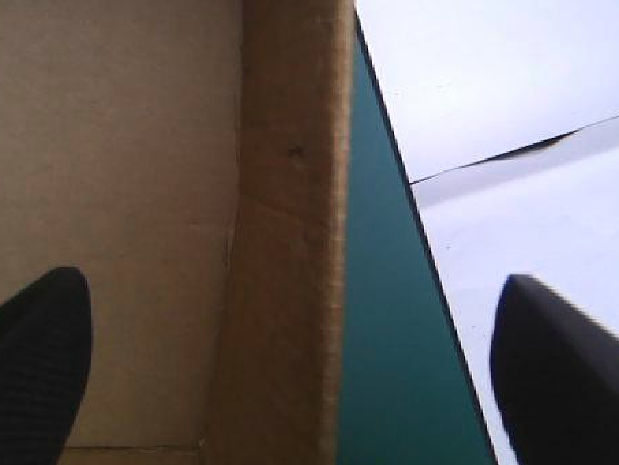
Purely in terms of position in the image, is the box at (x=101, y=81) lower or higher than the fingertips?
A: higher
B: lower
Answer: A
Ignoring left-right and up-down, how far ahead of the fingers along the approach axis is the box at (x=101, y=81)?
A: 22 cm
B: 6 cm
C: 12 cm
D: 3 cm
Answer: C
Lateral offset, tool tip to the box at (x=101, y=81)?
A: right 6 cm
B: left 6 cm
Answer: B
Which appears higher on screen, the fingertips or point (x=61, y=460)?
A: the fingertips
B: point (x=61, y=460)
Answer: A
